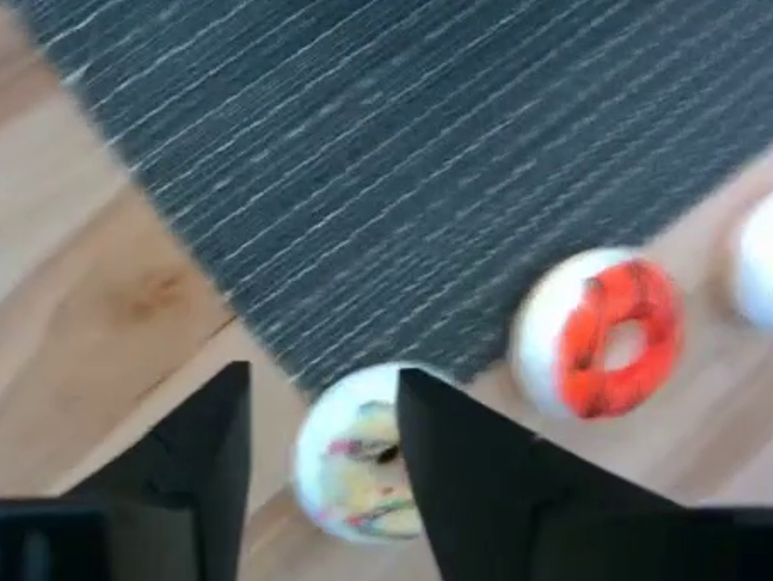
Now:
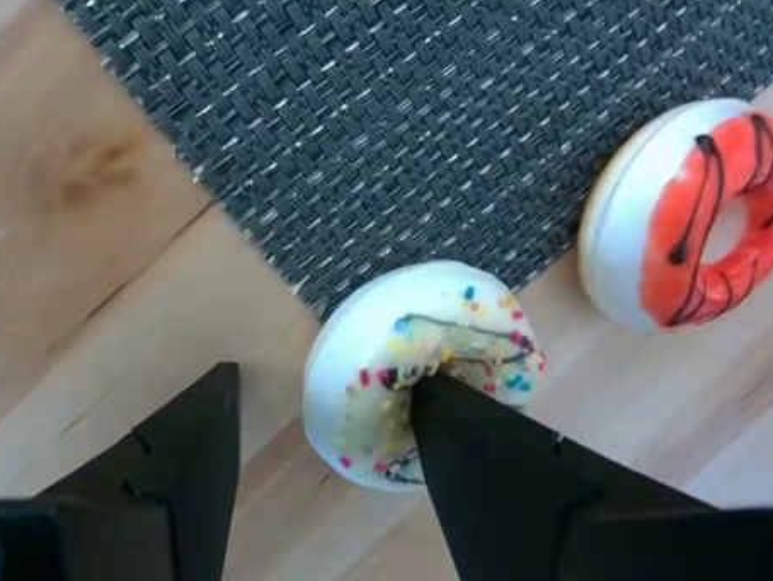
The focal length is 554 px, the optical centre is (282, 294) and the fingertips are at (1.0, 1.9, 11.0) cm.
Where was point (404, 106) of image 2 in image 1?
[373, 251]
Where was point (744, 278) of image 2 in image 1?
[646, 382]
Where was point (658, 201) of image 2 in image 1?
[564, 323]
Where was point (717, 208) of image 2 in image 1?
[607, 330]
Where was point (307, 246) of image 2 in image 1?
[302, 349]
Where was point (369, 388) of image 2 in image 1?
[340, 455]
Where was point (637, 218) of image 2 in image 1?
[550, 335]
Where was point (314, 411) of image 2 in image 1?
[301, 474]
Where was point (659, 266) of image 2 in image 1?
[570, 372]
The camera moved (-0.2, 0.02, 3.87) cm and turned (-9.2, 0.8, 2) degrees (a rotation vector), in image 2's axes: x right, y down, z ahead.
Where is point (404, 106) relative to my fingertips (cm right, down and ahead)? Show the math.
In image 1: (373, 251)
Lens distortion: small
With the camera's turn undone = (373, 251) rotated by (9.2, -0.8, -2) degrees = (364, 157)
Shift in y = 157 - 106 = 51 px
Pixels from centre = 157 - 294 = -137 px
Depth = (focal length * move down - pixels from centre * move ahead) / shift = (554 * 0.02 - (-137) * 3.87) / 51 = (11.08 - (-530.19)) / 51 = 541.27 / 51 = 10.6 cm
Right of the camera = (x - centre x) * depth / focal length = (404 - 282) * 10.6 / 554 = 2.3 cm
Down from the camera = (y - centre y) * depth / focal length = (106 - 294) * 10.6 / 554 = -3.6 cm
Offset = (right, down, depth) - fingertips = (2.3, -3.6, 10.6) - (1.0, 1.9, 11.0) = (1.3, -5.5, -0.4) cm
If I closed now, would that point be between the fingertips? no
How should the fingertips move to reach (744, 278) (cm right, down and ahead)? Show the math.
In image 1: (646, 382)
Lens distortion: small
With the camera's turn undone = (646, 382) rotated by (9.2, -0.8, -2) degrees = (633, 280)
Shift in x = 633 - 744 = -111 px
Pixels from centre = 633 - 282 = 351 px
Depth = (focal length * move right - pixels from centre * move ahead) / shift = (554 * (-0.2) - 351 * 3.87) / (-111) = (-110.8 - 1358.37) / (-111) = -1469.17 / (-111) = 13.2 cm
Right of the camera ~ 11.2 cm
Down from the camera ~ -0.4 cm
Offset = (right, down, depth) - fingertips = (11.2, -0.4, 13.2) - (1.0, 1.9, 11.0) = (10.2, -2.3, 2.2) cm
If I closed now, would that point be between the fingertips? no
